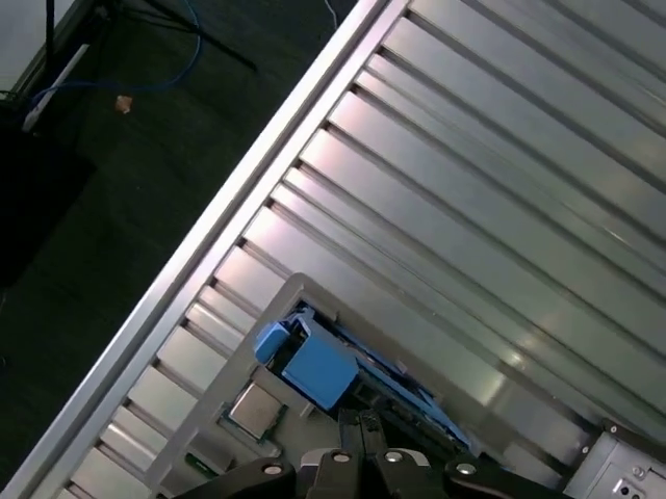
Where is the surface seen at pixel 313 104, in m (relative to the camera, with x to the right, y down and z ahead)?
(-0.016, -0.127, 0.348)

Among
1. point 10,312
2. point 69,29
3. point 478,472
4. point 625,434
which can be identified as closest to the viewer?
point 478,472

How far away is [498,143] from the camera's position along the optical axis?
0.337 m

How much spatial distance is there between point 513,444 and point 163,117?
115.6 cm

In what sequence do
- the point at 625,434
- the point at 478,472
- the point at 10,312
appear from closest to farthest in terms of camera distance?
the point at 478,472, the point at 625,434, the point at 10,312

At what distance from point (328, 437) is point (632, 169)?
330 mm

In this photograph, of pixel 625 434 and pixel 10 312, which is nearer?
pixel 625 434

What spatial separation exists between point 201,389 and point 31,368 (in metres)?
1.074

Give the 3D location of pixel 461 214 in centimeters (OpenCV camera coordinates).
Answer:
(10.4, -3.2, 33.5)

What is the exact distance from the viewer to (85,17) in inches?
41.63

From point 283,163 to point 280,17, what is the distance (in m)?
1.027

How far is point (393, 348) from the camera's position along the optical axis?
1.070 feet

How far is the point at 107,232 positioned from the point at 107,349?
3.007 ft

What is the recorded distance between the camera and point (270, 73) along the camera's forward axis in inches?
45.20

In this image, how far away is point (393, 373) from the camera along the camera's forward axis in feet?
0.954

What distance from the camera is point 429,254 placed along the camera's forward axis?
333 millimetres

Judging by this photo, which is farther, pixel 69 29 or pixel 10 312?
pixel 10 312

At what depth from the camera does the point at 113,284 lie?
1.112 meters

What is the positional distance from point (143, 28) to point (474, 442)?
4.370 ft

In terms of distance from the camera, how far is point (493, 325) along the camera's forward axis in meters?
0.330

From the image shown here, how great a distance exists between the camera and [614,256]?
0.332 meters

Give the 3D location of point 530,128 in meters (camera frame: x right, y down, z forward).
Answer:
(0.162, -0.104, 0.336)
